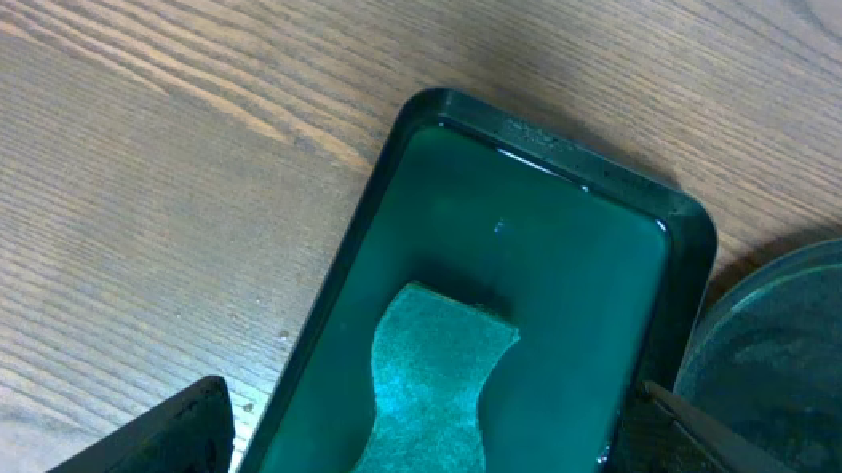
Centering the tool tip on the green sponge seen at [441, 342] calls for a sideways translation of 0.7 cm right.
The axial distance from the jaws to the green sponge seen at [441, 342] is 14.3 cm.
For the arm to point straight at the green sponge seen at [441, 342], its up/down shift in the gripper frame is 10.2 cm down.
